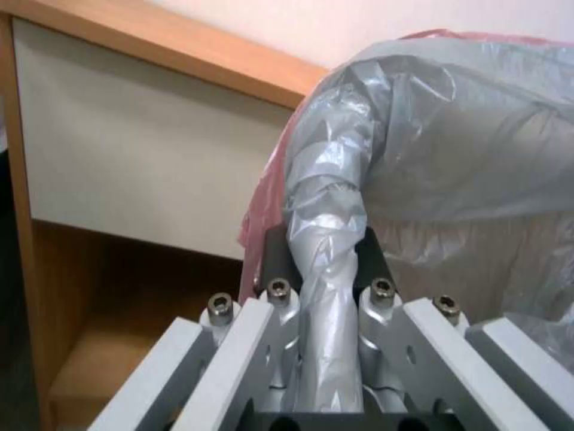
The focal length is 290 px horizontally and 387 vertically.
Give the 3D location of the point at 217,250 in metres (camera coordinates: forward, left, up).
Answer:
(0.329, 0.078, -0.029)

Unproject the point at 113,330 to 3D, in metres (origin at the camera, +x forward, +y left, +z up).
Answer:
(0.481, 0.286, -0.141)

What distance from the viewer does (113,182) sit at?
0.284 metres

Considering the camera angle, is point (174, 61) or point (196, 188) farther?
point (196, 188)

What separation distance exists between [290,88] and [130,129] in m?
0.149

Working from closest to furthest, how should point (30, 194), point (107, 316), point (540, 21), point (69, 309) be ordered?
point (30, 194), point (69, 309), point (107, 316), point (540, 21)

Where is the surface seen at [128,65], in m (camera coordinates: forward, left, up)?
(0.245, 0.133, 0.095)

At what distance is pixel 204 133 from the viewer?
27.8 centimetres

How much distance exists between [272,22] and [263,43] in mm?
33

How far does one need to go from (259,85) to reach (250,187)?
8.3 cm

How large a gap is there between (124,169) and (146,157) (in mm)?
24

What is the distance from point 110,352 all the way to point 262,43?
0.480 meters

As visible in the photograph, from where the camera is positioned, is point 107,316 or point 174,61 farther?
point 107,316

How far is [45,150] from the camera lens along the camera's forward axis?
0.872 ft

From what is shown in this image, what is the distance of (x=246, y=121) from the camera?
277 mm

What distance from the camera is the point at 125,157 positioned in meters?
0.277

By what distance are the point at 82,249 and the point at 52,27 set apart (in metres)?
0.272

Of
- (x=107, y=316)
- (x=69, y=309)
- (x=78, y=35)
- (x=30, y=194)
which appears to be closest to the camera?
(x=78, y=35)

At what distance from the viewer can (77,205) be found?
288mm

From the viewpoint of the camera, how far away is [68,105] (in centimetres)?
25.4

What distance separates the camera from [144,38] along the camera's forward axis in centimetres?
23.3

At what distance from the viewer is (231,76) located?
248mm

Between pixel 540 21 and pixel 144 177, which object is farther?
pixel 540 21
